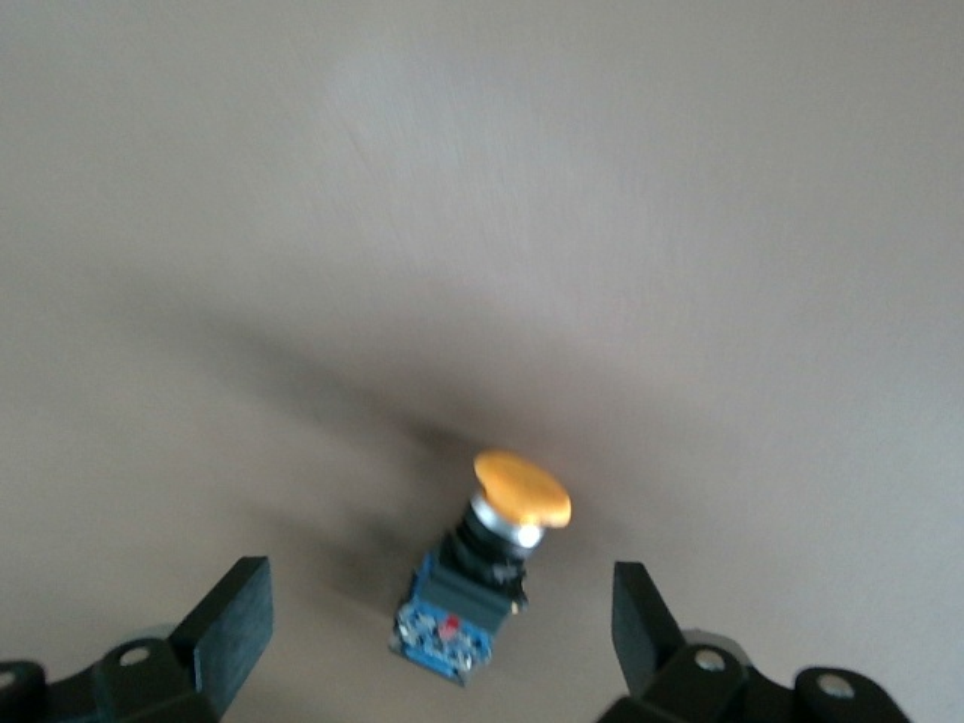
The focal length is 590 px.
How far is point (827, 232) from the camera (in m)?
0.22
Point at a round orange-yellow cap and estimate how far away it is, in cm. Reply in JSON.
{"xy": [514, 515], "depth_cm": 20.6}
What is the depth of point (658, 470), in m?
0.23
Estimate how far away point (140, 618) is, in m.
0.24
